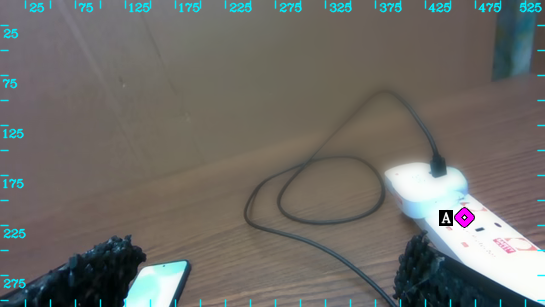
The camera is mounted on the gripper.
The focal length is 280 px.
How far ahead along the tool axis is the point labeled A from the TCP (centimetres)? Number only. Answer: 15.3
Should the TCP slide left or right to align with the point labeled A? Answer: right
